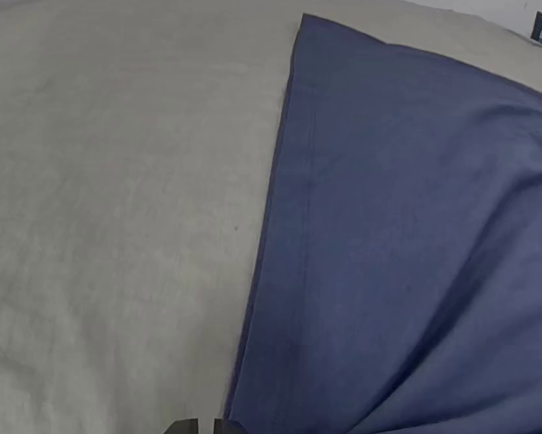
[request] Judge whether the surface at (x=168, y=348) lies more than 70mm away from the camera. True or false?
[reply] True
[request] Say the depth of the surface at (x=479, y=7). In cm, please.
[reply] 94.7cm
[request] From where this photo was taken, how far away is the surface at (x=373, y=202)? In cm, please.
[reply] 20.9cm
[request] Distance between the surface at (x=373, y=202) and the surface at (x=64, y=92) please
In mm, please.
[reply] 261mm
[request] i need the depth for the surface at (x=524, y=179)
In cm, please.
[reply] 25.3cm
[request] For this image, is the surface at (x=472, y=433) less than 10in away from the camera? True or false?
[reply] True
